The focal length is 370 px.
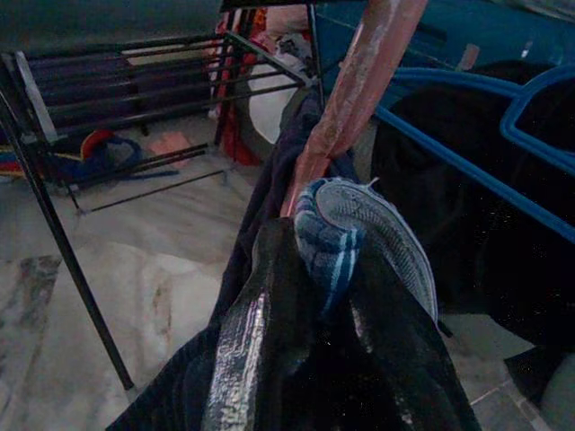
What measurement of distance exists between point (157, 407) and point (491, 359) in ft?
3.09

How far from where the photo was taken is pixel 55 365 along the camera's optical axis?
0.76 m

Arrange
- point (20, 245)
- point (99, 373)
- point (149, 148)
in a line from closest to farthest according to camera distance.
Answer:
point (99, 373)
point (20, 245)
point (149, 148)

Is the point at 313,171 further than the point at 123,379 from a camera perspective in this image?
No

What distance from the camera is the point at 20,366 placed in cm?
75.0

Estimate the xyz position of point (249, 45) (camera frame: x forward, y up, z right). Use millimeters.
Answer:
(834, 391, -94)

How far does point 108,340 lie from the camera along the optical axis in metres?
0.62

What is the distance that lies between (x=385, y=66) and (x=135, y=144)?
130.3 centimetres

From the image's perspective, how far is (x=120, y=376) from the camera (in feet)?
2.13

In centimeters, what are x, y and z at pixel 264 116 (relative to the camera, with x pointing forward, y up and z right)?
(93.0, 25.3, -6.6)

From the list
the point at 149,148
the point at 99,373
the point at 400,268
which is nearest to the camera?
the point at 400,268

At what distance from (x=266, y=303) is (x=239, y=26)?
98.6cm

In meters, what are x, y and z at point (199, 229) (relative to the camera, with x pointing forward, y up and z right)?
(1.053, -0.041, -0.264)

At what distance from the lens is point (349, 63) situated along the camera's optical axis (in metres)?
0.10

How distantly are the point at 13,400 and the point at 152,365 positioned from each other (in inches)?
9.97

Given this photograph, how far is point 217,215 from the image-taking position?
110.3 cm

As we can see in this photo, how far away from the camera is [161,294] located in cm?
89.1

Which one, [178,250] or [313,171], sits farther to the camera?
[178,250]

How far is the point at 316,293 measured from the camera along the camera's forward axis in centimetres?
6.5

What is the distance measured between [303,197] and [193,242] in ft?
3.19

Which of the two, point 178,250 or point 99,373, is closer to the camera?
point 99,373

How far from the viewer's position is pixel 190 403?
0.08 m

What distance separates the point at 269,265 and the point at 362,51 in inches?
2.66
